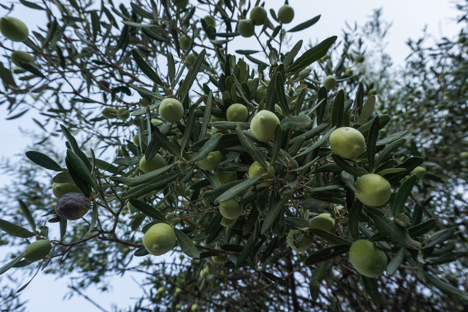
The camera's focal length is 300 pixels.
> what is distance of the ripe green olive at (368, 258) to the camera
I need it in centimetres. Number only.
18
> what is distance of the small unripe olive at (347, 142) to the camera
I need it in centimetres. Number only.
16
> what is distance of the narrow lanceolate leaf at (392, 228) to the camera
I need it in centimetres. Number only.
17
> what is distance of point (366, 109) to the camera
I need it in centimetres. Number only.
21
> what is distance of point (301, 234) to the camera
I need it in centimetres. Number only.
22
> what is distance of point (36, 254) to the camera
I need it in centimetres. Number only.
21
> Depth reading at point (361, 251)? I need it in centimetres. Number only.
18
